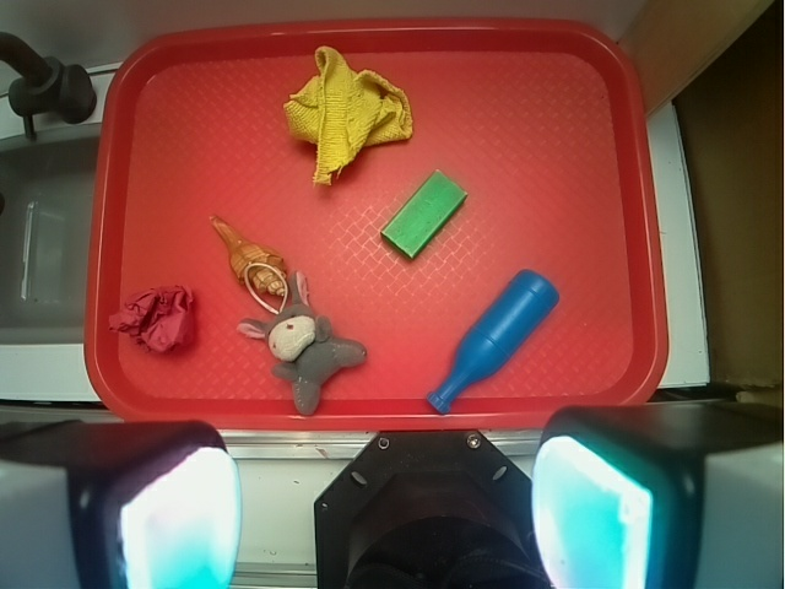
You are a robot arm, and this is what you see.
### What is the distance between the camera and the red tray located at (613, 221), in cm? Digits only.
30

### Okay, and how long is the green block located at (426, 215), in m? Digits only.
0.06

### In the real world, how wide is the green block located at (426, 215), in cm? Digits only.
3

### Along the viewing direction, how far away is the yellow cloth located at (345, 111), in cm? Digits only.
28

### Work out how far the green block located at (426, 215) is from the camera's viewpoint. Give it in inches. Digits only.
11

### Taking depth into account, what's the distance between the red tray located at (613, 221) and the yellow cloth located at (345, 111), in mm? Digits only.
213

